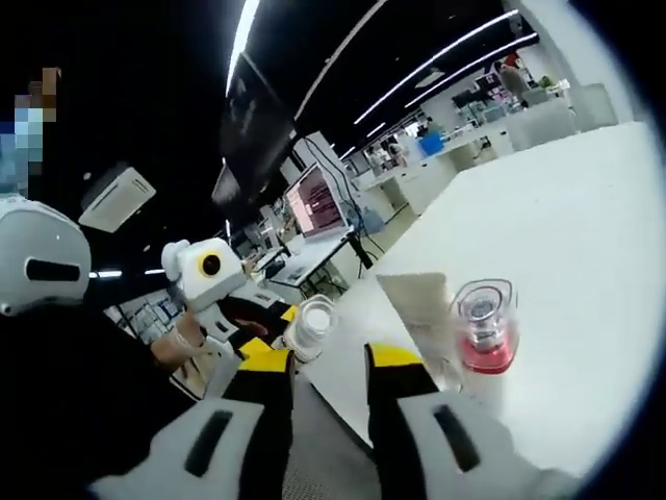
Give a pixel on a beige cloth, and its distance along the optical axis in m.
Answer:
(416,300), 0.134 m

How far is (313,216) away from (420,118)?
543.3 cm

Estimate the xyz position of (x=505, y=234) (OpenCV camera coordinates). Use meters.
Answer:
(0.370, -0.031, 0.356)

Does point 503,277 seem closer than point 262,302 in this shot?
No

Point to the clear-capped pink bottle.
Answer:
[484,331]

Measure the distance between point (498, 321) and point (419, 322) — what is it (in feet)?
0.20

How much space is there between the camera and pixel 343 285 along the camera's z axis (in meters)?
2.23

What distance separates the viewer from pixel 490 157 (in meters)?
2.86

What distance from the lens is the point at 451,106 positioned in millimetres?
3843

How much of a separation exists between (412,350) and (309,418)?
201mm

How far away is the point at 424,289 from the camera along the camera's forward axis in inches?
4.92

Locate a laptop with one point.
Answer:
(314, 200)

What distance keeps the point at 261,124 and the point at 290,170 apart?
4.43 metres

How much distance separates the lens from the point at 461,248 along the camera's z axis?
1.441 feet

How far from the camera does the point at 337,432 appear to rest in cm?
23.0

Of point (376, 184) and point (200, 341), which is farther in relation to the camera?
point (376, 184)

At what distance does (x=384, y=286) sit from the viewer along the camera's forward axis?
15.6 cm

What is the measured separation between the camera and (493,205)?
480 mm

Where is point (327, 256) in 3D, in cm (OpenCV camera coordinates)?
(-1.0, 2.1, 62.0)

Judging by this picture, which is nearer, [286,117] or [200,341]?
[200,341]
